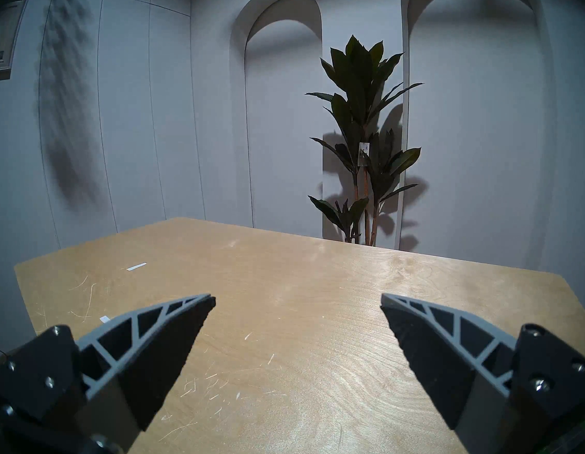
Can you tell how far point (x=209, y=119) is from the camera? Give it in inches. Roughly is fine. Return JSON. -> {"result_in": 81}
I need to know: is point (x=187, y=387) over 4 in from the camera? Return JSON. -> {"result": true}
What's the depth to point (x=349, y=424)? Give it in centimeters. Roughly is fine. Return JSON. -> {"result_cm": 20}
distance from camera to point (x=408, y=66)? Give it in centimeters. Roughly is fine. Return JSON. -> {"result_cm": 136}
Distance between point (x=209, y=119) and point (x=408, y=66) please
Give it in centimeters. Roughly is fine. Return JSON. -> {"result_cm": 155}
